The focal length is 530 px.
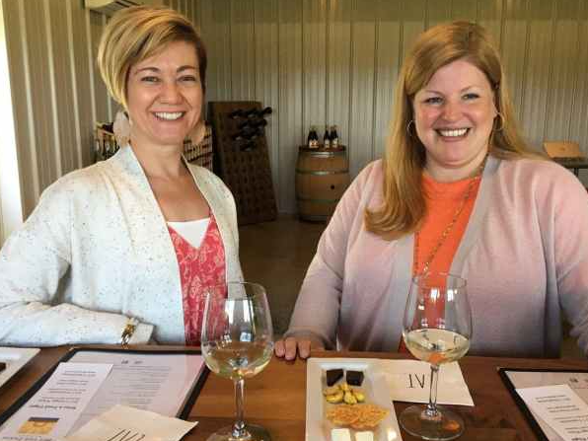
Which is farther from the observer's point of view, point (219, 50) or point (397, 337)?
point (219, 50)

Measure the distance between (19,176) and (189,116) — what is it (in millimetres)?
1959

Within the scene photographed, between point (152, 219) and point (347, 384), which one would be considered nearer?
point (347, 384)

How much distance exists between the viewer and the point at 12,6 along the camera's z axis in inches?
116

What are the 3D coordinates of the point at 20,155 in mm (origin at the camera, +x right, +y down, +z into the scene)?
(-1571, -374, 3076)

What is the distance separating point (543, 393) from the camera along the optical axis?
3.32 feet

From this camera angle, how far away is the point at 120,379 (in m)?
1.07

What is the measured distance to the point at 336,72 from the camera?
22.6ft

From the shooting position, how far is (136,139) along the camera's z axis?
159 centimetres

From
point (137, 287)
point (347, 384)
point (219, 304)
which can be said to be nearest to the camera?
point (219, 304)

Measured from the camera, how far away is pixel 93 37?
3.87 metres

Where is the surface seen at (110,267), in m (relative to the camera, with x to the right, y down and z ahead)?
(-0.47, 0.12, 1.38)

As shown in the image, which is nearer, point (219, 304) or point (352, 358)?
point (219, 304)

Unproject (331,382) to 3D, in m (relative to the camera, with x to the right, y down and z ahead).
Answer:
(0.07, 0.32, 1.05)

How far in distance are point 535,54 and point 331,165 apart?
117 inches

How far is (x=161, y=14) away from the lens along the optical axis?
4.76 ft

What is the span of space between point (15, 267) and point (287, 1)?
6190 millimetres

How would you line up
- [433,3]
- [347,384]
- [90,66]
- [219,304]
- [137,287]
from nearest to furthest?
[219,304] < [347,384] < [137,287] < [90,66] < [433,3]

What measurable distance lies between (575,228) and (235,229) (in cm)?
99

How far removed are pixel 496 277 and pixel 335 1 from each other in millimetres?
5986

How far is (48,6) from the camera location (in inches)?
129

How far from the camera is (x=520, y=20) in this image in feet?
21.4

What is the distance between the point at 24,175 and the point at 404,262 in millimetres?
2503
